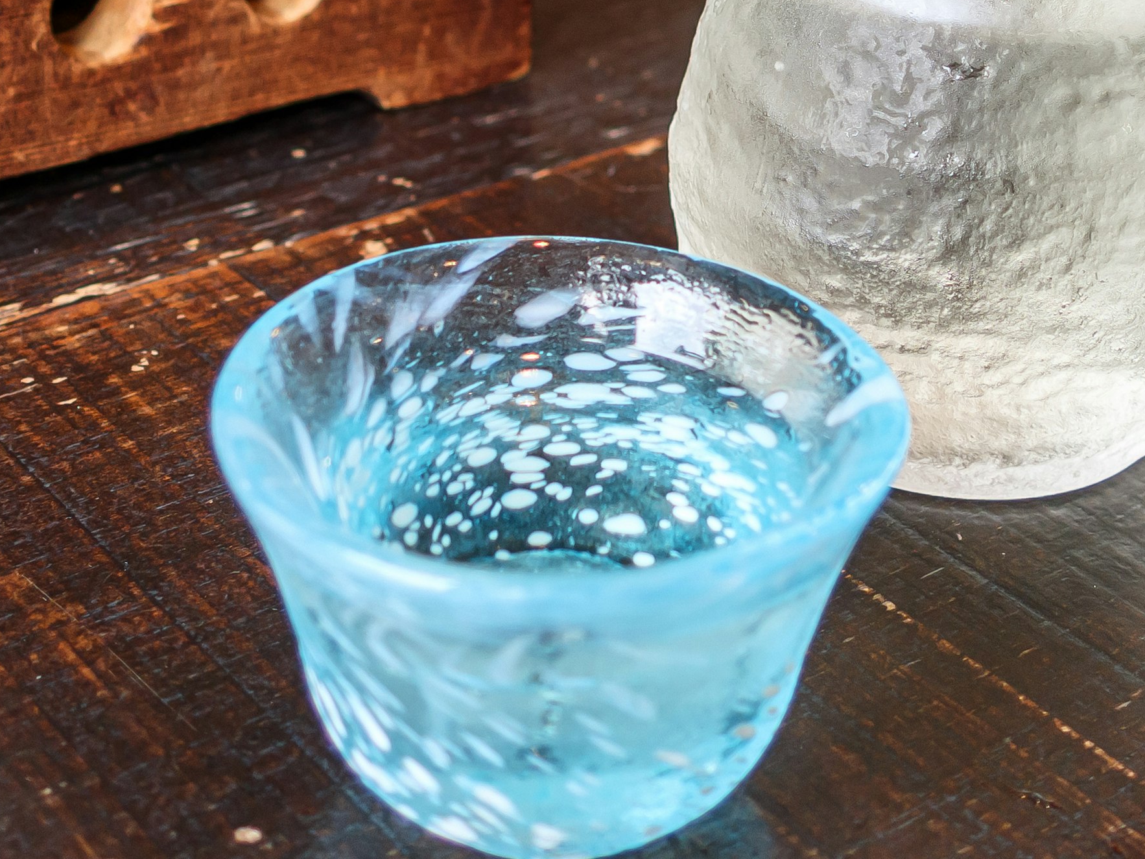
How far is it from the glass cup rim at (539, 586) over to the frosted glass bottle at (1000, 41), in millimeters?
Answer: about 103 mm
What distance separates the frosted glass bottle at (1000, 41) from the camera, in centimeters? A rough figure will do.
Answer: about 43 cm
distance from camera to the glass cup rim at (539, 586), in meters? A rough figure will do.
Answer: about 0.37 m
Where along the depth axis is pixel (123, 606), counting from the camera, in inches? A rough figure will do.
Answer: about 18 in
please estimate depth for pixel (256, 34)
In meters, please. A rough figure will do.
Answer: about 0.58 m
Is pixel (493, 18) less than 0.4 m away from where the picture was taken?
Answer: no
